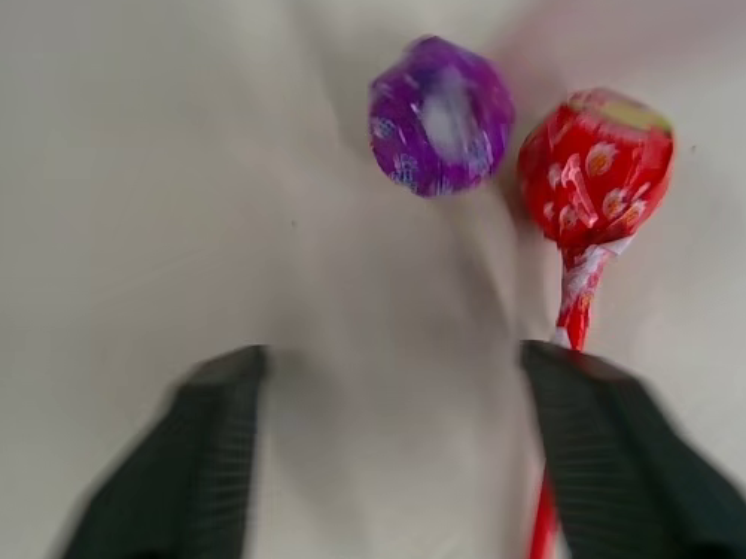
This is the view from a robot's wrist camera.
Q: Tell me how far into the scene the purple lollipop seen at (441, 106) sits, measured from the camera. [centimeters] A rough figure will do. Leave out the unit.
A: 9
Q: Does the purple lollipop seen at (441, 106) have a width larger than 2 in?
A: nope
